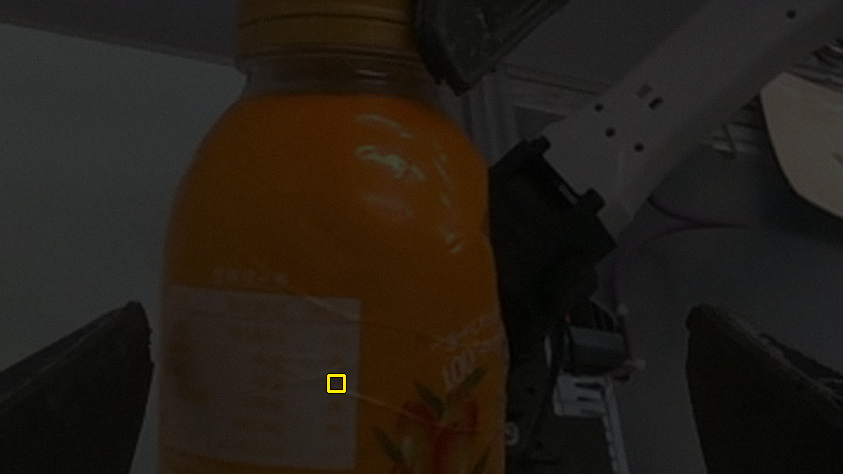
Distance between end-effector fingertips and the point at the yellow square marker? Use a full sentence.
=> The point at the yellow square marker lies roughly 0.015 m from the fingertips.
